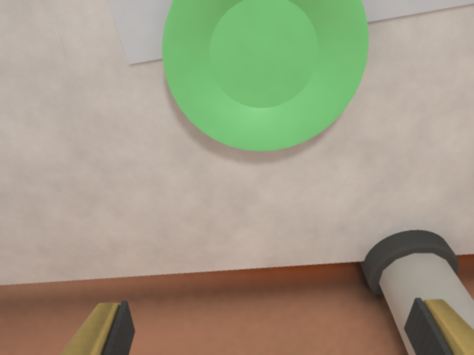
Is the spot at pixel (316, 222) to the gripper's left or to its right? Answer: right
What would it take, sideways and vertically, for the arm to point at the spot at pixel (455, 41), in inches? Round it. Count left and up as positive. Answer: [-6, 2]
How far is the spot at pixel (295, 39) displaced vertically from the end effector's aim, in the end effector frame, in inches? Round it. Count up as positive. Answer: 2
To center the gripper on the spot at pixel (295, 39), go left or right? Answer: right
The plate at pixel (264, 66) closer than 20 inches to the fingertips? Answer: Yes
